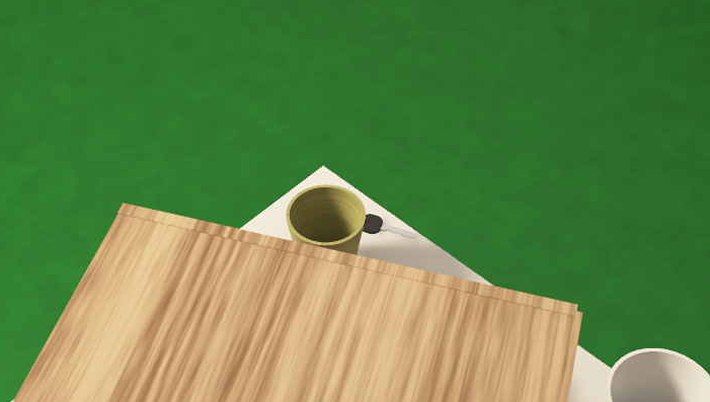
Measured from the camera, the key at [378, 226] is 0.99m away.
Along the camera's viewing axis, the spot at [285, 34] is 2.49m out.
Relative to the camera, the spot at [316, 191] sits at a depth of 0.93m.
